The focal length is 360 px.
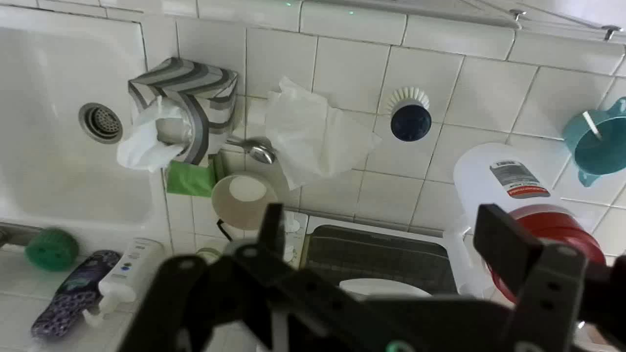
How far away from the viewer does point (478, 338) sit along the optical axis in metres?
0.082

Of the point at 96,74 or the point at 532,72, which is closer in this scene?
the point at 532,72

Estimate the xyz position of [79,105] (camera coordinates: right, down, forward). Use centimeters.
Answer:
(-46.3, -14.0, 70.8)

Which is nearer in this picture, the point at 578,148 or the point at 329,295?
the point at 329,295

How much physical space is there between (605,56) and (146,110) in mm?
651

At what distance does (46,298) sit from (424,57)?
932 mm

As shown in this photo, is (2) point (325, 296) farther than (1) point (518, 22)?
No

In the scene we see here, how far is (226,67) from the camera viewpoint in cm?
59.7

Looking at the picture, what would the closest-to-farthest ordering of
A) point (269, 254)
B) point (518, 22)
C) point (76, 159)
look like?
point (269, 254) → point (518, 22) → point (76, 159)

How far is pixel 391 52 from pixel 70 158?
705 mm

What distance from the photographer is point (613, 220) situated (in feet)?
2.161

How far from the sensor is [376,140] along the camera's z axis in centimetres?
63.2

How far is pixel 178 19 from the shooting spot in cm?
56.4

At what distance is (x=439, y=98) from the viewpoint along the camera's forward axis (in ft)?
1.903

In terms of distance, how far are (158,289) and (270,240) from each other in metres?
0.040

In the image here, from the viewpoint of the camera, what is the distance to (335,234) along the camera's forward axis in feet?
2.207

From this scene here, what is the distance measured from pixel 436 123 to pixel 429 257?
0.247m

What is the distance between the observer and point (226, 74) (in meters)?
0.586

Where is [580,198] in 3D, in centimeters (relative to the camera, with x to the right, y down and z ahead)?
(47.7, 3.9, 64.3)

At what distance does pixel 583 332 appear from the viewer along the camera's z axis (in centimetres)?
82.3

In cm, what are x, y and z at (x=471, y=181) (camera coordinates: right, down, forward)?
(25.2, 0.7, 57.6)

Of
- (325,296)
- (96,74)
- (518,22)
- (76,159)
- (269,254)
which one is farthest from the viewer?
(76,159)

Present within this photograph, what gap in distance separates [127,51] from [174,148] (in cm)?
21.0
